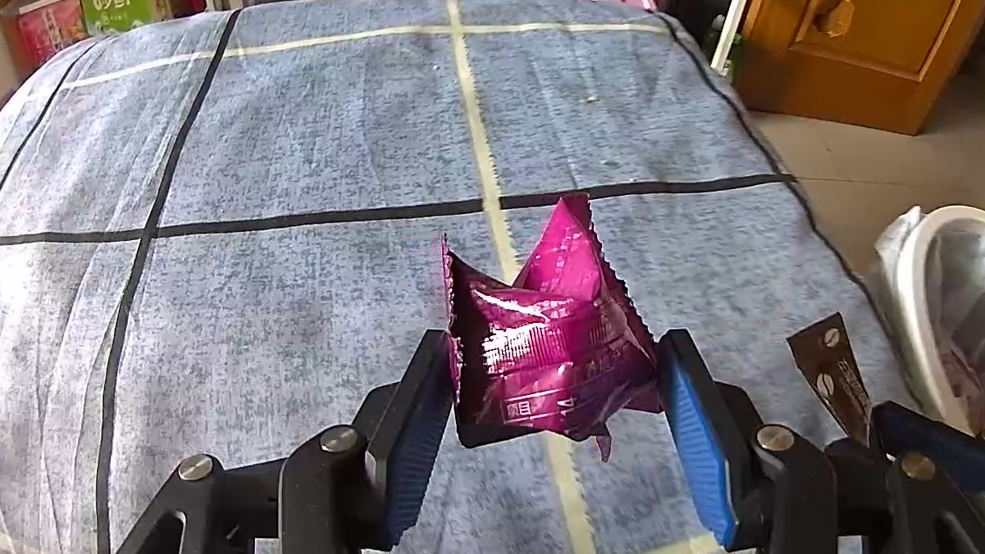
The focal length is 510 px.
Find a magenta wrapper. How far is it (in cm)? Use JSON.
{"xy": [554, 348], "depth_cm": 10.1}
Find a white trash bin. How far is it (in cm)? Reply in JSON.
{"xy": [982, 308], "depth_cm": 30.2}
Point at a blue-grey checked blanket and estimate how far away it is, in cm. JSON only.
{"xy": [184, 249], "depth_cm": 17.7}
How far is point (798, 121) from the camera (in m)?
1.28
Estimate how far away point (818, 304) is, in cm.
20.2
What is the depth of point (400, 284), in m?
0.18
